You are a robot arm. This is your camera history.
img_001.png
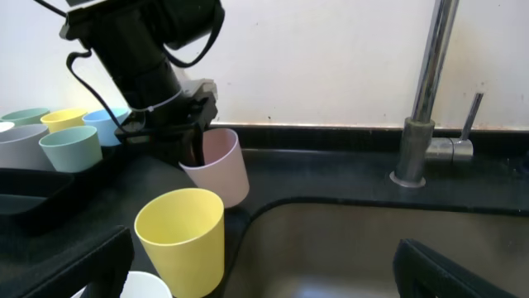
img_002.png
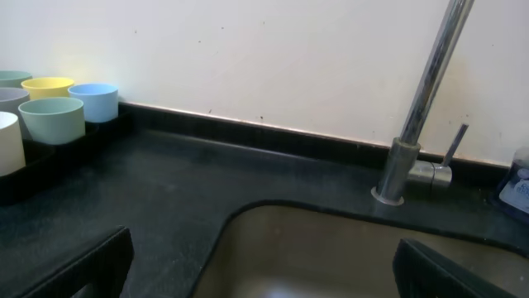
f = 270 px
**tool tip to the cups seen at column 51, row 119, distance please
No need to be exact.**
42 cm

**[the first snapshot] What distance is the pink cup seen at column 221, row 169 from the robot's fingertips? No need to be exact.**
21 cm

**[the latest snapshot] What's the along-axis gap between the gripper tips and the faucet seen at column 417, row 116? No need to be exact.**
28 cm

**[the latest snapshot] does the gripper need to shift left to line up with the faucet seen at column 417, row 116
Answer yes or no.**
no

